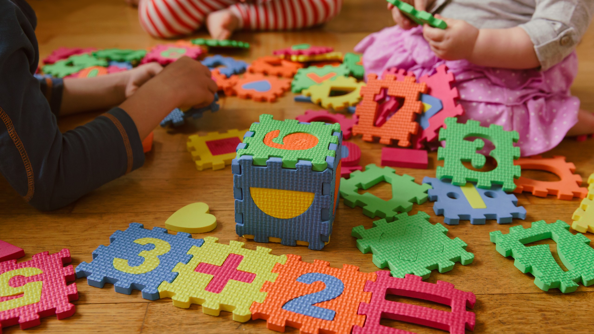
the orange foam puzzle piece located at (398, 118) how wide
Close to 118 mm.

width of the foam puzzle cube?
Roughly 116 mm.

What's the straight distance from the yellow foam heart located at (192, 219) over to the foam puzzle piece located at (138, 259)?
Looks like 92 mm.

When you look at this photo, can you tell me which of the two, the foam puzzle piece located at (138, 259) or the orange foam puzzle piece located at (398, 118), is positioned farther away from the camera that took it?
The orange foam puzzle piece, it's more distant.

Sanity check: how long is the yellow foam heart really?
I'd put the yellow foam heart at 60 mm.

